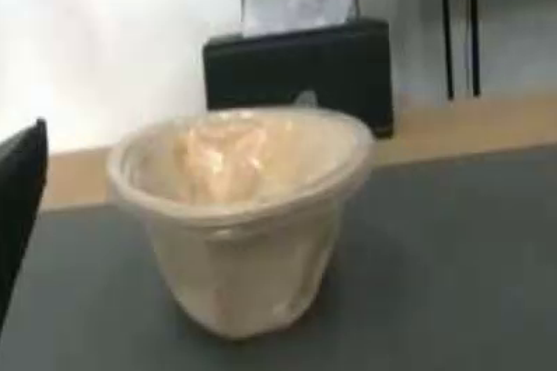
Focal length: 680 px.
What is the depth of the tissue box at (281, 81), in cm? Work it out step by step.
Actual span ≈ 19.8 cm
Opposite edges: (206, 86), (390, 76)
Apparent span = sqrt((390 - 206)^2 + (86 - 76)^2) = 184 px
Distance = focal length * actual span / apparent span = 680 * 19.8 / 184 = 73.2 cm
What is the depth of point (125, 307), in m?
0.43
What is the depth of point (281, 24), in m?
0.76
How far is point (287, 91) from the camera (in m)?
0.73
